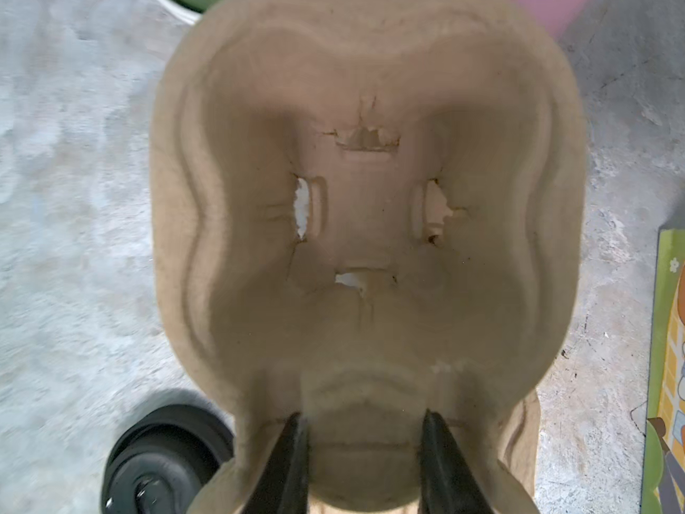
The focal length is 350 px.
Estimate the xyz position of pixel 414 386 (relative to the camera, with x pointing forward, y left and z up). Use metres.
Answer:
(0.092, -0.019, -0.030)

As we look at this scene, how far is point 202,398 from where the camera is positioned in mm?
259

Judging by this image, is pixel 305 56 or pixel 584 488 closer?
pixel 305 56

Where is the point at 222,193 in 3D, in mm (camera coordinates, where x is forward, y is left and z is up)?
(88, 29, 15)

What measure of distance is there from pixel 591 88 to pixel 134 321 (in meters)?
0.341

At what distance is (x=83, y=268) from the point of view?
0.267 metres

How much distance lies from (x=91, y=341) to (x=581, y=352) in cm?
33.3

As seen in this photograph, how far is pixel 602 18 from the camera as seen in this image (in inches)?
8.19

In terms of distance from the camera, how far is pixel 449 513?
0.073m

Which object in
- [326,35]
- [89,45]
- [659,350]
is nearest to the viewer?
[326,35]

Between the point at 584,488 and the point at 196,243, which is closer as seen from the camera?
the point at 196,243

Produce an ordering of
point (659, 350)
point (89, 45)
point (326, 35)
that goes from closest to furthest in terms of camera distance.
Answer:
point (326, 35) → point (659, 350) → point (89, 45)

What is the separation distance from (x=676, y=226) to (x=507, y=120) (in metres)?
0.207

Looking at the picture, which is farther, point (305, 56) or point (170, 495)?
point (170, 495)

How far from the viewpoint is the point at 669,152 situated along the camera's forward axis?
20.7 cm

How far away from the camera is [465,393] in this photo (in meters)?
0.091

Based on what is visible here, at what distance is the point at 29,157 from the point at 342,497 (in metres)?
0.312

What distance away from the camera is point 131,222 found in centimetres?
26.0

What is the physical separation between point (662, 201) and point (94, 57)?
0.396m

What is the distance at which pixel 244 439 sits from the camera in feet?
0.310

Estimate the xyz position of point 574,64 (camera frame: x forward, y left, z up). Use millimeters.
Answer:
(212, -150, 117)

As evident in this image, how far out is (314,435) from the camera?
3.55 inches
